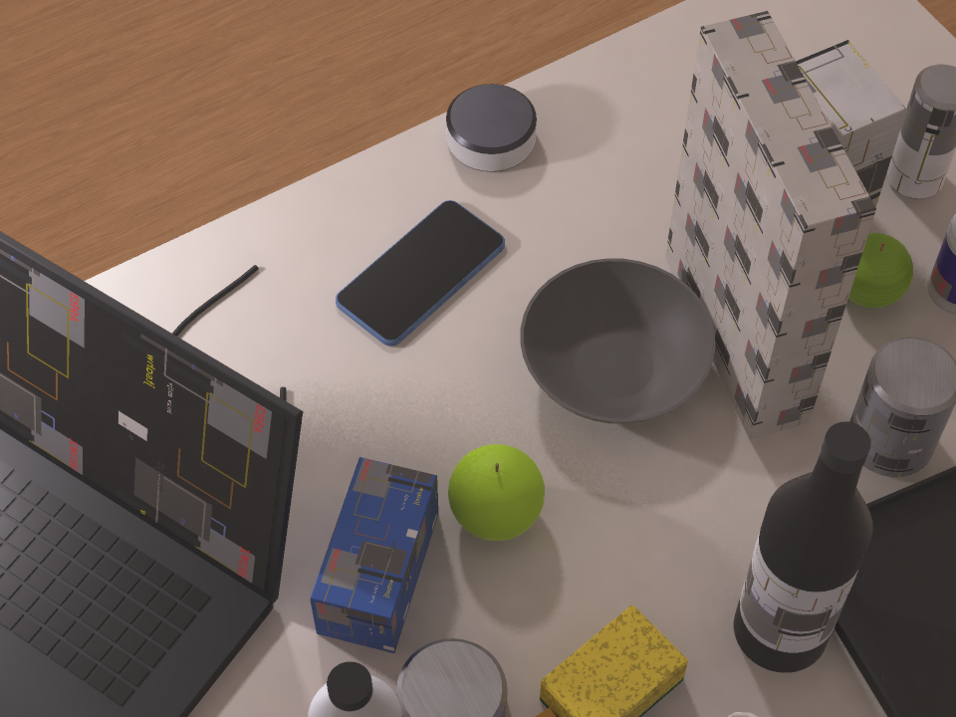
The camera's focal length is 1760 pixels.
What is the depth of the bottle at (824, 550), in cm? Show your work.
Real size: about 7.3 cm
Endpoints: (760, 529), (860, 562)
Apparent size = sqrt((860 - 760)^2 + (562 - 529)^2) = 105 px
Depth = focal length * real size / apparent size = 1760 * 7.3 / 105 = 122.4 cm
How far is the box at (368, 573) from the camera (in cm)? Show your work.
Real size: about 14.4 cm
Endpoints: (347, 641), (402, 467)
Apparent size = sqrt((402 - 347)^2 + (641 - 467)^2) = 182 px
Depth = focal length * real size / apparent size = 1760 * 14.4 / 182 = 139.3 cm
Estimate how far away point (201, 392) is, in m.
1.31
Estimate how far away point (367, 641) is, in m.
1.39
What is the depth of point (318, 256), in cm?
160.8
